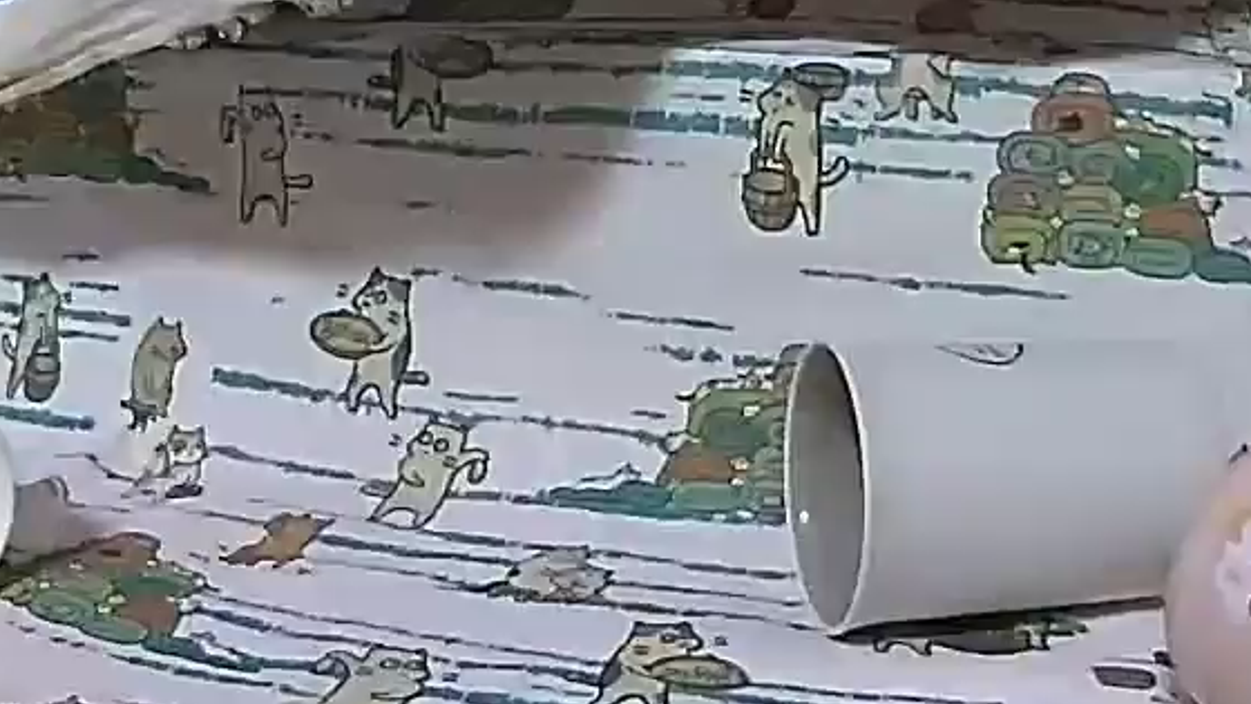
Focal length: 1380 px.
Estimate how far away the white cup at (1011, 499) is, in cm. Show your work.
True size ≈ 7.2 cm
Edge pixels: (1003, 343), (1018, 609)
Size in the image = √((1018 - 1003)² + (609 - 343)²) = 266 px
Depth = focal length · true size / size in the image = 1380 · 7.2 / 266 = 37.4 cm
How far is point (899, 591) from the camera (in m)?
0.348
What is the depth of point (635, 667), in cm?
35.9
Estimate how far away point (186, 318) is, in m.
0.503
